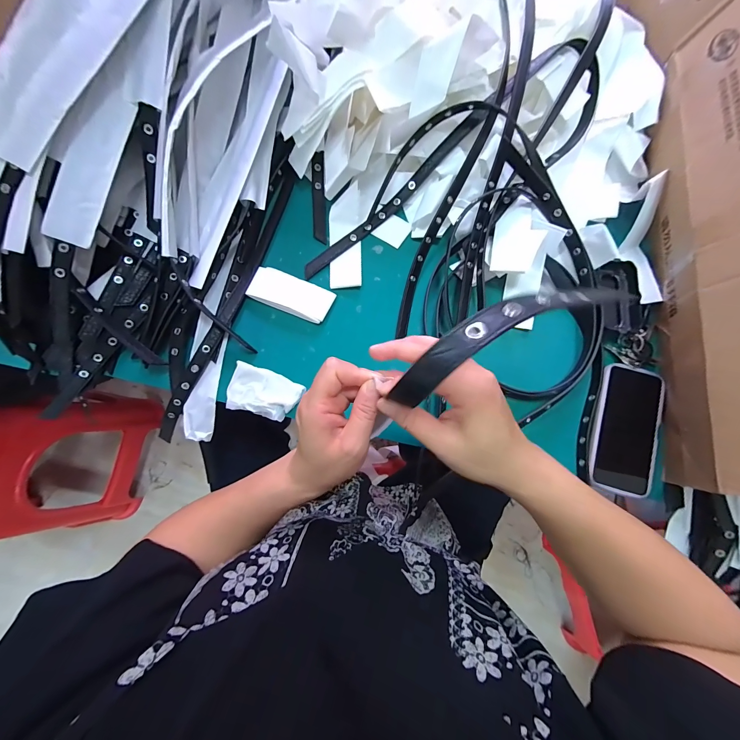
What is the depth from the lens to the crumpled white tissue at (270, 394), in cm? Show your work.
Edge pixels: (229, 383), (297, 404)
Physical span across the line of sight ≈ 9.9 cm
Span in the image = √((297 - 229)² + (404 - 383)²) = 71 px
Focal length ≈ 310 px
Distance = focal length × physical span / span in the image = 310 × 9.9 / 71 = 43.2 cm
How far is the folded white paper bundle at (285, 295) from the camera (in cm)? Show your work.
Edge pixels: (252, 279), (329, 310)
Physical span across the line of sight ≈ 12.0 cm
Span in the image = √((329 - 252)² + (310 - 279)²) = 83 px
Distance = focal length × physical span / span in the image = 310 × 12.0 / 83 = 44.8 cm
